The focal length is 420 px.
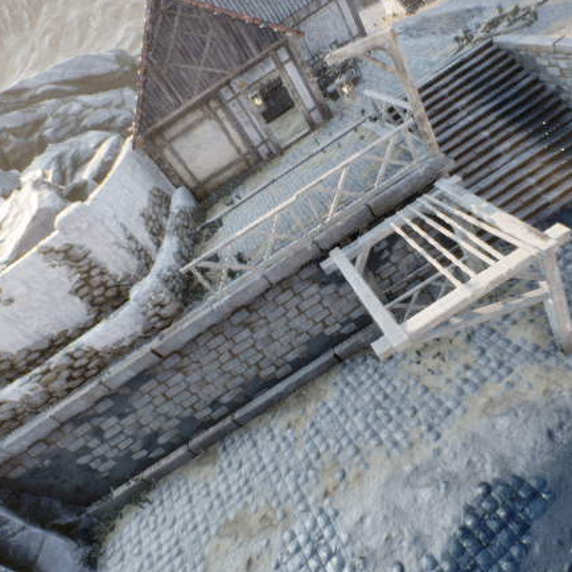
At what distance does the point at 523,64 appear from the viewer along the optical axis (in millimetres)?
11539

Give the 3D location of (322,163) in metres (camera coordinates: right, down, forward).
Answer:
(1.11, -3.68, 12.21)

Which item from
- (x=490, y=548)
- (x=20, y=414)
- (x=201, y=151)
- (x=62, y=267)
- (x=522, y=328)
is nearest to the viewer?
(x=490, y=548)

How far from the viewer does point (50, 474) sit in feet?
37.6

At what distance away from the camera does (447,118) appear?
12.0 metres

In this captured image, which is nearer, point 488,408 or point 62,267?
point 488,408

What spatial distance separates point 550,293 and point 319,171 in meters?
6.93

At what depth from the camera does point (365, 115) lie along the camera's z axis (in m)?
12.9

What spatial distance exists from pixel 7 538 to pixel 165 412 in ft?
14.1

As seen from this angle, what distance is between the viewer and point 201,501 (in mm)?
10714

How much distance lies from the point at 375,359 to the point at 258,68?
9536mm

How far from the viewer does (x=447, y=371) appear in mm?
9471

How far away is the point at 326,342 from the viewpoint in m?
11.1

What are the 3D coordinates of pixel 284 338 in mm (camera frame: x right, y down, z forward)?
(-11, 1277, 10845)

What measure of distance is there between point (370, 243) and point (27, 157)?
26060mm

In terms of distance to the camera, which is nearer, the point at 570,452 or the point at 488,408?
the point at 570,452

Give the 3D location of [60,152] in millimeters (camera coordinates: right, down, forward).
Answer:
(-12060, -7242, 22493)

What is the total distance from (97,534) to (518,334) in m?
11.5

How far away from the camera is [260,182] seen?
13596 mm

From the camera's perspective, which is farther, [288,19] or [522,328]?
[288,19]

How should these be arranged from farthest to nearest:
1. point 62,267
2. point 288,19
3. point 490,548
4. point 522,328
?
point 288,19 → point 62,267 → point 522,328 → point 490,548

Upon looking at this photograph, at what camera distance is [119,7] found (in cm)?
6612

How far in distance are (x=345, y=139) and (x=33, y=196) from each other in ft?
35.6
